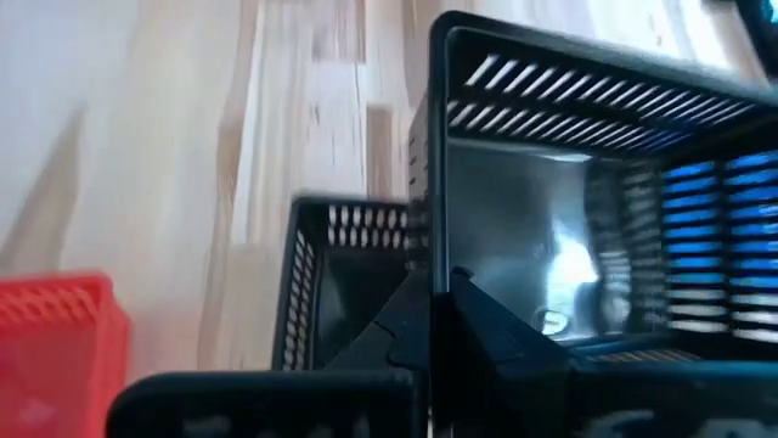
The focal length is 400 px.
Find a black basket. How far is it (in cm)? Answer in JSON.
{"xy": [590, 151], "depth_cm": 19.8}
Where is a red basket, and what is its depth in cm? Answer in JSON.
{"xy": [63, 318], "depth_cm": 20.7}
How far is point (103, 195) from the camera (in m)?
0.244
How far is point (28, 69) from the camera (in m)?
0.263
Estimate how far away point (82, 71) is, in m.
0.269
